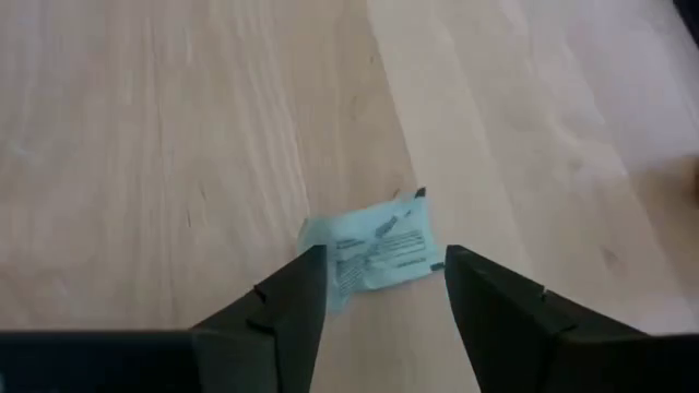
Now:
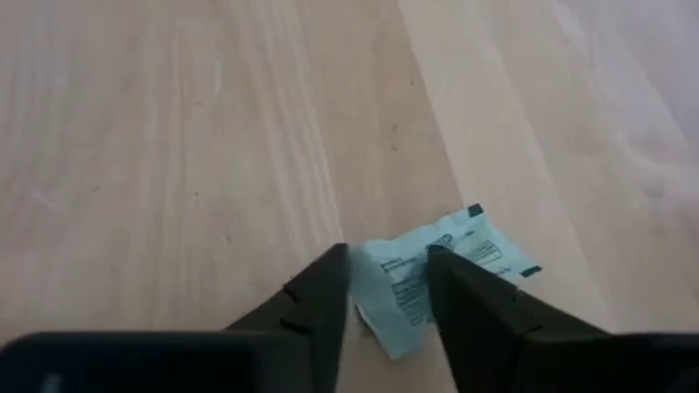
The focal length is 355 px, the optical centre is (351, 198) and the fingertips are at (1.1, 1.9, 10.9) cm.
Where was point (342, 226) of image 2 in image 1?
[306, 189]
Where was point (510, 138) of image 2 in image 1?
[457, 121]
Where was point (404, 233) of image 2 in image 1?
[362, 205]
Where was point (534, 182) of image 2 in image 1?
[476, 159]
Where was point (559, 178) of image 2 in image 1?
[498, 154]
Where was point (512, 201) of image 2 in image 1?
[457, 175]
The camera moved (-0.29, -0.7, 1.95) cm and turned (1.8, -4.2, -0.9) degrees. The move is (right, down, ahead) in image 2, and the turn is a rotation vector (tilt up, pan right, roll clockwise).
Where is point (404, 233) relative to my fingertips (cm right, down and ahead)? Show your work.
In image 1: (362, 205)
Lens distortion: small
Without the rotation = (362, 205) rotated by (-1.8, 4.2, 0.9) degrees = (388, 217)
Disparity in x = 388 - 404 = -16 px
Pixels from centre = 388 - 351 = 37 px
Depth = (focal length * move right - pixels from centre * move ahead) / disparity = (355 * (-0.29) - 37 * 1.95) / (-16) = (-102.95 - 72.15) / (-16) = -175.1 / (-16) = 10.9 cm
Right of the camera = (x - centre x) * depth / focal length = (404 - 351) * 10.9 / 355 = 1.6 cm
Down from the camera = (y - centre y) * depth / focal length = (233 - 198) * 10.9 / 355 = 1.1 cm
From the fingertips = (right, down, depth) - fingertips = (1.6, 1.1, 10.9) - (1.1, 1.9, 10.9) = (0.5, -0.8, 0.0) cm
If I closed now, would that point be between the fingertips? yes
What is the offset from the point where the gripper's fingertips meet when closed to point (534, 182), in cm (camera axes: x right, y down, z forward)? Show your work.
In image 1: (476, 159)
Lens distortion: small
Without the rotation = (476, 159) rotated by (-1.8, 4.2, 0.9) degrees = (506, 172)
Disparity in x = 506 - 534 = -28 px
Pixels from centre = 506 - 351 = 155 px
Depth = (focal length * move right - pixels from centre * move ahead) / disparity = (355 * (-0.29) - 155 * 1.95) / (-28) = (-102.95 - 302.25) / (-28) = -405.2 / (-28) = 14.5 cm
Right of the camera = (x - centre x) * depth / focal length = (534 - 351) * 14.5 / 355 = 7.5 cm
Down from the camera = (y - centre y) * depth / focal length = (182 - 198) * 14.5 / 355 = -0.7 cm
From the fingertips = (right, down, depth) - fingertips = (7.5, -0.7, 14.5) - (1.1, 1.9, 10.9) = (6.4, -2.6, 3.6) cm
If I closed now, would that point be between the fingertips? no
